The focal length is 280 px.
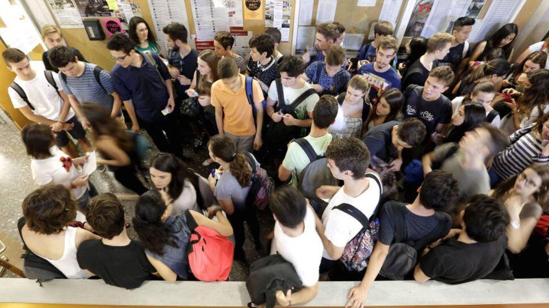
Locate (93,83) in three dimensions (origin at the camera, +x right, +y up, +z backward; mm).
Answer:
(-1987, 775, -3060)

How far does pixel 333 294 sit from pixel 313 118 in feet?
4.32

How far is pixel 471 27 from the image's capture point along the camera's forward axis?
12.7 feet

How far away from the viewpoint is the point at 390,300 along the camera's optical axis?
6.50 ft

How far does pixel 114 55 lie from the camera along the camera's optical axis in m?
2.72

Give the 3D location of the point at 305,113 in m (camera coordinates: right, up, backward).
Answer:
(0.33, 0.44, -2.99)

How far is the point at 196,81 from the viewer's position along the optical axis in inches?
134

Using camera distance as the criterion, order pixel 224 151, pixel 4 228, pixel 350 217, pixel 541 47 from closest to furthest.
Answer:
pixel 350 217, pixel 224 151, pixel 4 228, pixel 541 47

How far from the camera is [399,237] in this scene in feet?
6.35

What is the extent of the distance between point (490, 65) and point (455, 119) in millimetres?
1088

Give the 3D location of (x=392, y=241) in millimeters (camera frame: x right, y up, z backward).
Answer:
(820, -604, -1955)

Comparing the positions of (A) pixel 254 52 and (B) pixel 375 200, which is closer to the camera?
(B) pixel 375 200

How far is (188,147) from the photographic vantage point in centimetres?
418

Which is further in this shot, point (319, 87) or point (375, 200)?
point (319, 87)

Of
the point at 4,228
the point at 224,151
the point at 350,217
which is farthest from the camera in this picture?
the point at 4,228

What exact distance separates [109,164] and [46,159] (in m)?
0.48

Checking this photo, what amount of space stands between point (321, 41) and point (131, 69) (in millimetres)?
2280

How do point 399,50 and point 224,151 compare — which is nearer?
point 224,151

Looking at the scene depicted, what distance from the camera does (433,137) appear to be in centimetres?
303

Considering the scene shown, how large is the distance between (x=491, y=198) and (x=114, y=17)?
15.7 feet

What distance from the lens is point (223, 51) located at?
3.46 metres

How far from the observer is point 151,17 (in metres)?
3.98

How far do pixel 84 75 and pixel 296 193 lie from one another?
2779 millimetres
